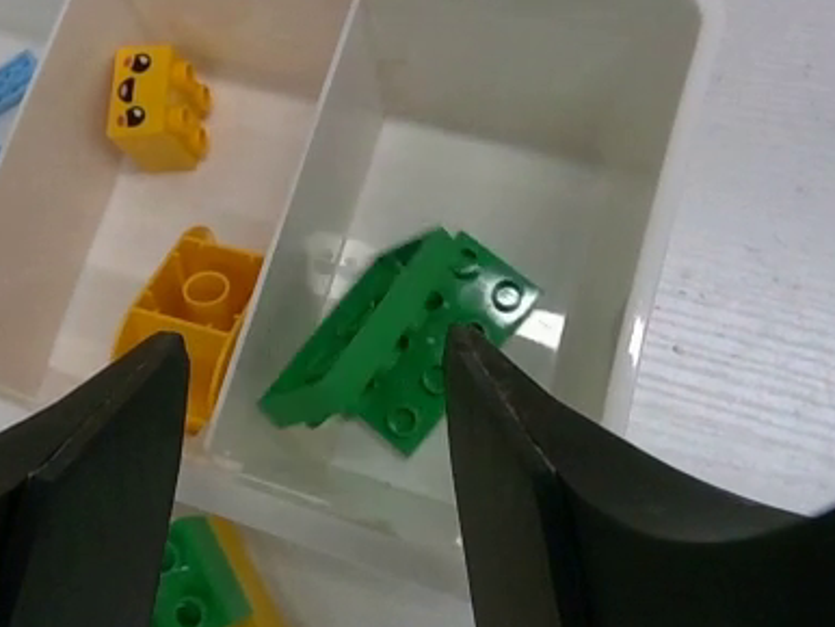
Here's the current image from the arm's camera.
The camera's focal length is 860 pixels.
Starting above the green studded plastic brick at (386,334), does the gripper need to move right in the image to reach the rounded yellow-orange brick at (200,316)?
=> No
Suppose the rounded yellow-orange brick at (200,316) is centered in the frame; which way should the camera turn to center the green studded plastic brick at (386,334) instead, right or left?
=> Right
